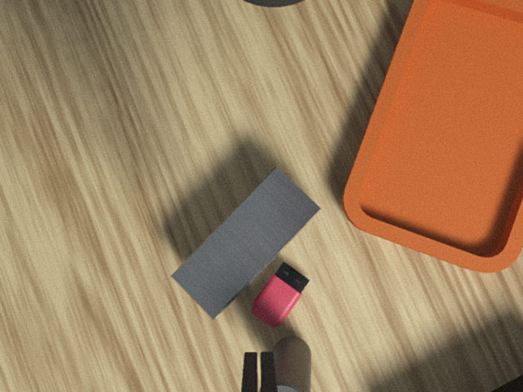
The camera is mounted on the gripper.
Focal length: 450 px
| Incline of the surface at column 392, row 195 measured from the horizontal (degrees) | 0° |
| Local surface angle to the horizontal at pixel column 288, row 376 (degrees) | 90° |
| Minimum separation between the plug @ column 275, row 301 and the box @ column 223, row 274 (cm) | 0.5 cm |
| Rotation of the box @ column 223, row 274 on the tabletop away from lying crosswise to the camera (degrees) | 46° |
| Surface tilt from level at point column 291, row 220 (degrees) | 0° |
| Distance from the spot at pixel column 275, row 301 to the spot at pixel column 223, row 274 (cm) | 4.1 cm |
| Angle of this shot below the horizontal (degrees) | 82° |
